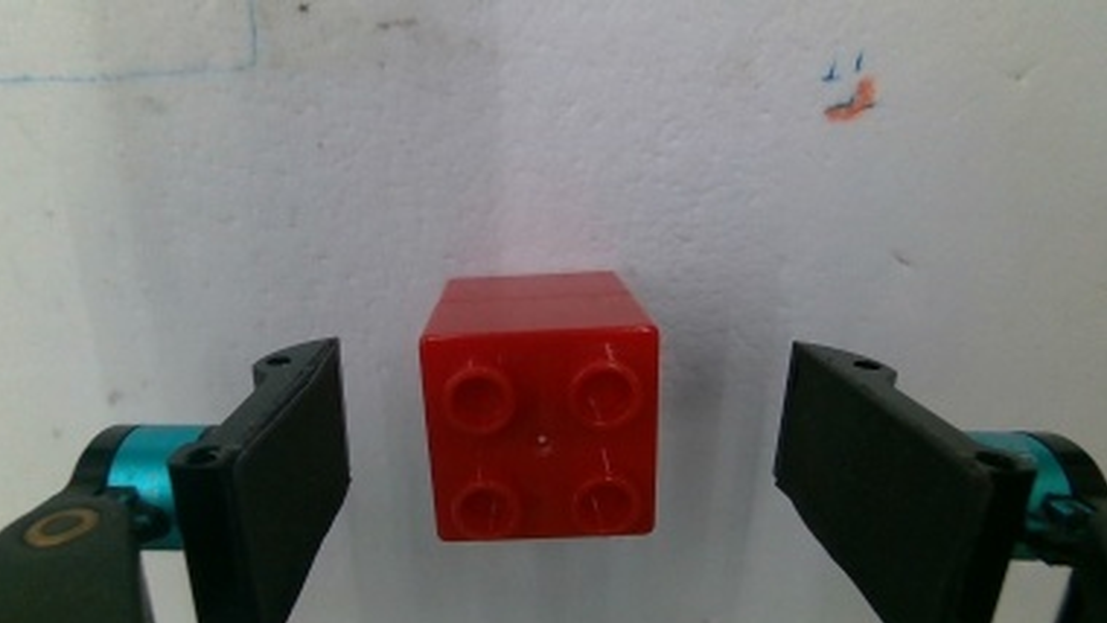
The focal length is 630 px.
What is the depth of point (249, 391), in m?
0.12
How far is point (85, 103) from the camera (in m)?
0.11
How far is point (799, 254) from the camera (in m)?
0.12
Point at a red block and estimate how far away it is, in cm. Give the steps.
Position in the image: (540, 406)
Opposite edges: (425, 411), (655, 401)
Span in pixels = √((655 − 425)² + (411 − 401)²) = 230 px
Actual span ≈ 3.0 cm
Depth = focal length × actual span ÷ span in pixels = 630 × 3.0 ÷ 230 = 8.2 cm
